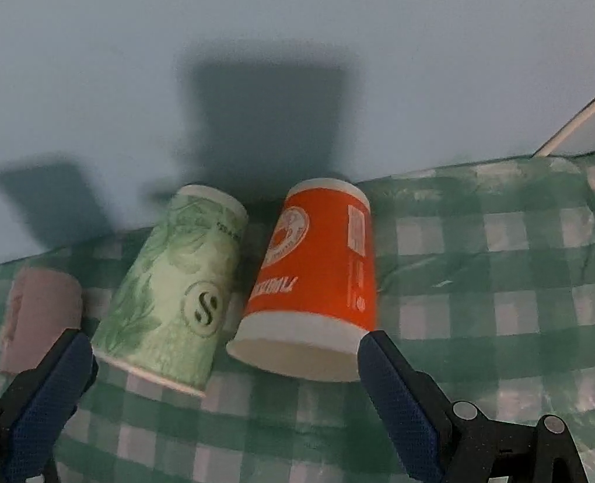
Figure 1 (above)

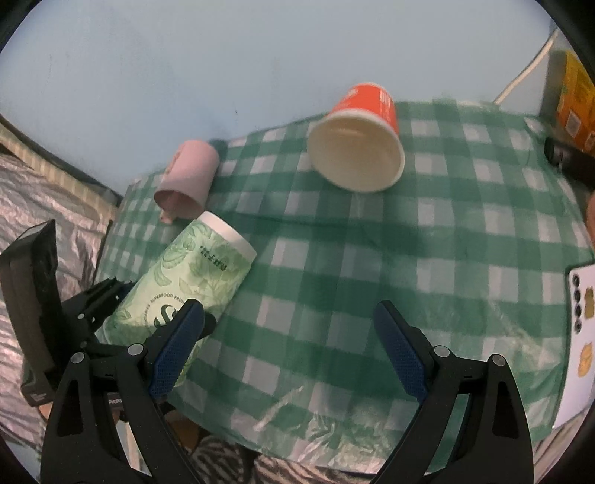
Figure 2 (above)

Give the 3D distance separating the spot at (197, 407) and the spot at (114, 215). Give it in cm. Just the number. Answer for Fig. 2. 61.0
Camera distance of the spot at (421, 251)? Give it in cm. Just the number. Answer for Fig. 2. 17.2
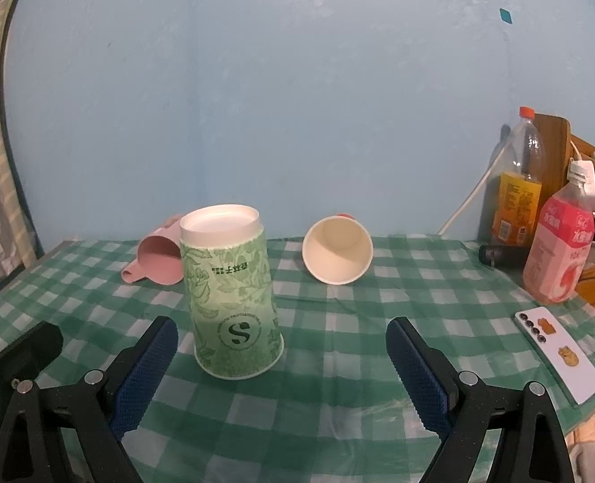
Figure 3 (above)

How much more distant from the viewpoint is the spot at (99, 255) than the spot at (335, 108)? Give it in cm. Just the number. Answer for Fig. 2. 37.2
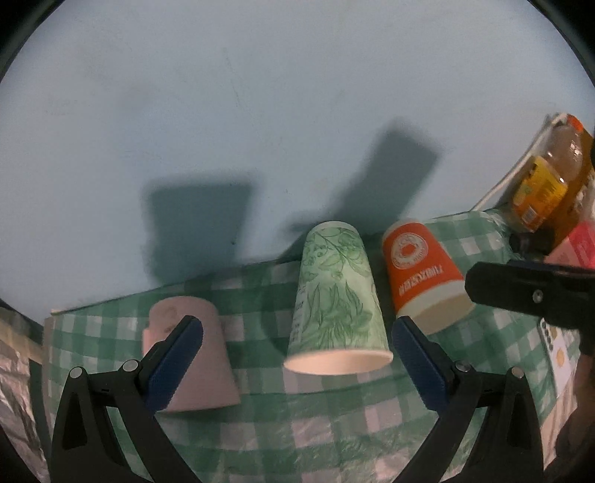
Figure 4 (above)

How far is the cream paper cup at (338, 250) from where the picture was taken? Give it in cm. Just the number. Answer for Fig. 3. 41.0
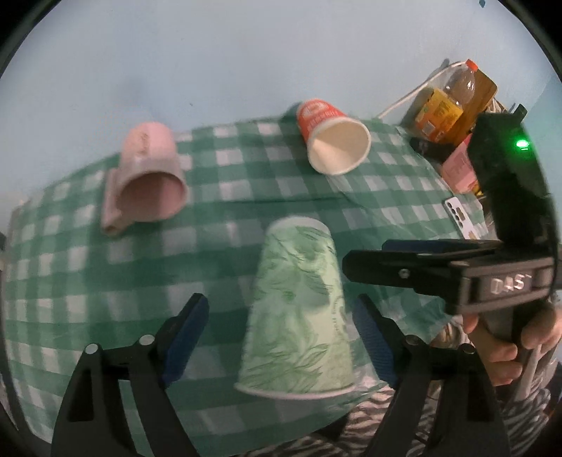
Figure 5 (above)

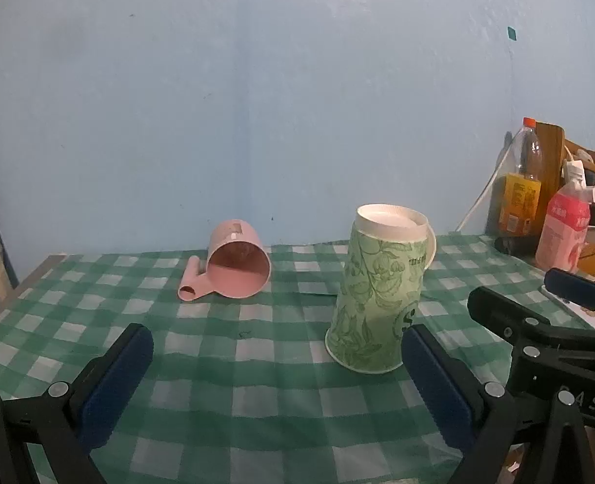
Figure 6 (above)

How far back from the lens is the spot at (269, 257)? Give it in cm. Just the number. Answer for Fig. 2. 23.3
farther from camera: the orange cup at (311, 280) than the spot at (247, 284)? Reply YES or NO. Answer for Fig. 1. NO.
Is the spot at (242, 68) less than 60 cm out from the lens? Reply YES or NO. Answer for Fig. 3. YES.
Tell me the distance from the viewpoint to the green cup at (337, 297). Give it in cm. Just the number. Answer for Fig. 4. 15.9
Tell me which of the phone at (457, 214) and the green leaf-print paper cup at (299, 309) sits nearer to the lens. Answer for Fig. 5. green leaf-print paper cup
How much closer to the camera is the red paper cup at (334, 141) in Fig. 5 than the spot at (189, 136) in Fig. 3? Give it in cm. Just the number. 10.7
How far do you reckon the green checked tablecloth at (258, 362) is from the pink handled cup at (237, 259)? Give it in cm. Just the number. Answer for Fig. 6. 19.8
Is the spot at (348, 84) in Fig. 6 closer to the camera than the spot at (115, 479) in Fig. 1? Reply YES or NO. NO.
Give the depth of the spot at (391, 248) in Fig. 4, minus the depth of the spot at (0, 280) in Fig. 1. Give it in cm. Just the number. -11.7
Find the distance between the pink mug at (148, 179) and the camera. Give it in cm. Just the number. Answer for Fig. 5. 21.6
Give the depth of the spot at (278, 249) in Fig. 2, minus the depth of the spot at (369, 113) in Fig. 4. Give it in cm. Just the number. 9.3
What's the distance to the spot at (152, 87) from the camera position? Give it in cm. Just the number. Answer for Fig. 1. 17.3
